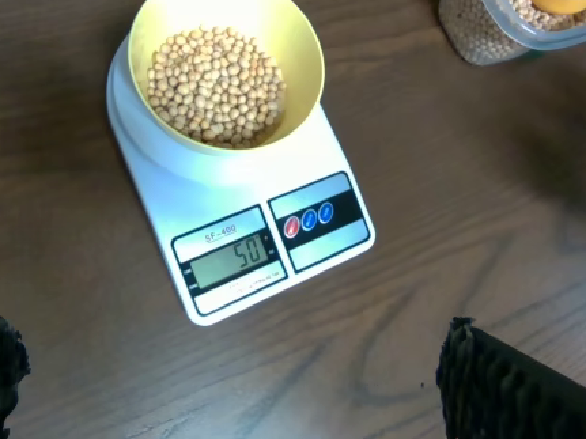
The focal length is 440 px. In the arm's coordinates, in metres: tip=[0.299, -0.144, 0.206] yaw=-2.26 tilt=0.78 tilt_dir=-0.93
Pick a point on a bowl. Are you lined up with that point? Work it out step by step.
Bowl: pixel (303, 50)
Going straight down, the gripper lands at: (160, 336)
Error right in the image ≈ 0.076 m
Error up in the image ≈ 0.179 m
Image right, in the arm's axes = (cos(yaw), sin(yaw)) = (cos(-2.26), sin(-2.26)) = (-0.636, -0.772)
Image up, in the arm's axes = (-sin(yaw), cos(yaw)) = (0.772, -0.636)
Move = error right · image right + error up · image up = 0.076 · (-0.636, -0.772) + 0.179 · (0.772, -0.636) = (0.090, -0.173) m
Target = tip + move = (0.299, -0.144) + (0.090, -0.173) = (0.389, -0.317) m
Distance to move = √(0.090² + (-0.173)²) = 0.195 m
Lined up (within 0.02 m)? 0.195 ≥ 0.02, so no
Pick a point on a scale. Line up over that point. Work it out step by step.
Scale: pixel (265, 243)
Going straight down, the gripper lands at: (160, 336)
Error right in the image ≈ 0.067 m
Error up in the image ≈ 0.062 m
Image right, in the arm's axes = (cos(yaw), sin(yaw)) = (cos(-2.26), sin(-2.26)) = (-0.636, -0.772)
Image up, in the arm's axes = (-sin(yaw), cos(yaw)) = (0.772, -0.636)
Move = error right · image right + error up · image up = 0.067 · (-0.636, -0.772) + 0.062 · (0.772, -0.636) = (0.005, -0.091) m
Target = tip + move = (0.299, -0.144) + (0.005, -0.091) = (0.304, -0.235) m
Distance to move = √(0.005² + (-0.091)²) = 0.091 m
Lined up before the move (within 0.02 m)? 0.091 ≥ 0.02, so no
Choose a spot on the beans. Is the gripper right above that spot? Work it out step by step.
Beans: pixel (215, 83)
Going straight down, the gripper lands at: (160, 336)
Error right in the image ≈ 0.022 m
Error up in the image ≈ 0.161 m
Image right, in the arm's axes = (cos(yaw), sin(yaw)) = (cos(-2.26), sin(-2.26)) = (-0.636, -0.772)
Image up, in the arm's axes = (-sin(yaw), cos(yaw)) = (0.772, -0.636)
Move = error right · image right + error up · image up = 0.022 · (-0.636, -0.772) + 0.161 · (0.772, -0.636) = (0.110, -0.119) m
Target = tip + move = (0.299, -0.144) + (0.110, -0.119) = (0.409, -0.263) m
Distance to move = √(0.110² + (-0.119)²) = 0.162 m
Lined up (within 0.02 m)? 0.162 ≥ 0.02, so no
